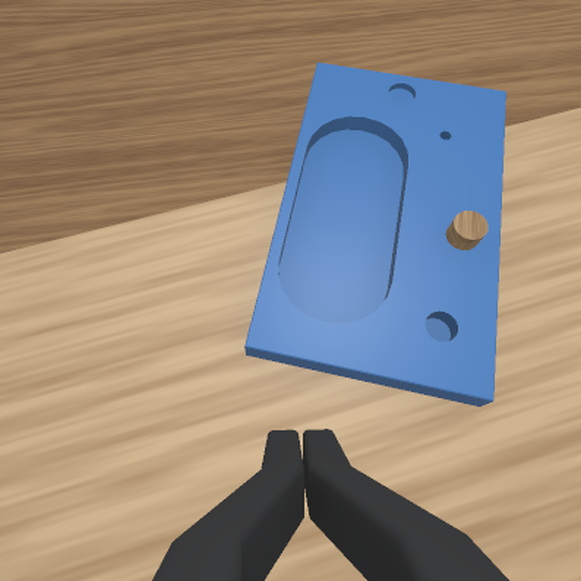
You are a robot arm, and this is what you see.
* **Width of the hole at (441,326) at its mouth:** 1.3 cm
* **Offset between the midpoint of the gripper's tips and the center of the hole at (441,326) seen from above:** 8.2 cm
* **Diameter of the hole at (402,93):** 1.4 cm
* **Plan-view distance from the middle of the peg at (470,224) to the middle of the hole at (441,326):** 4.6 cm
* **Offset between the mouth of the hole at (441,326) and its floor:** 0.8 cm
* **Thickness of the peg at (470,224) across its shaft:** 1.5 cm
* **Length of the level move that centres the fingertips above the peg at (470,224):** 12.4 cm
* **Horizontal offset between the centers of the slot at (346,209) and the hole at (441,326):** 6.7 cm
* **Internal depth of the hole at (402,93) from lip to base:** 0.3 cm
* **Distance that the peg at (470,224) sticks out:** 0.9 cm
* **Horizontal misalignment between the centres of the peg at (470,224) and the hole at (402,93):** 8.7 cm
